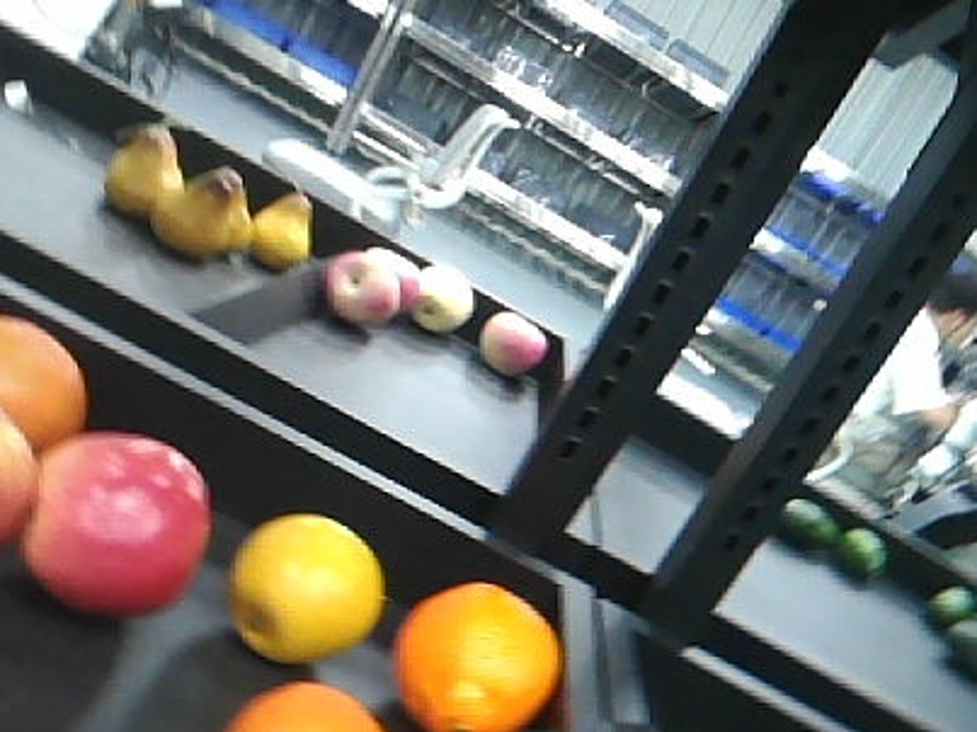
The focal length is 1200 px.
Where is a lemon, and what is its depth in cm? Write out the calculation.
Location: (306, 580)
Edge pixels: (231, 588), (384, 588)
Size in pixels = 384 - 231 = 153 px
Physical size ~ 8.3 cm
Depth = focal length * physical size / size in pixels = 1200 * 8.3 / 153 = 65.1 cm
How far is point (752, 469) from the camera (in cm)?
83.4
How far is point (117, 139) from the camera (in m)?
1.527
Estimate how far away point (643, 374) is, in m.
0.820
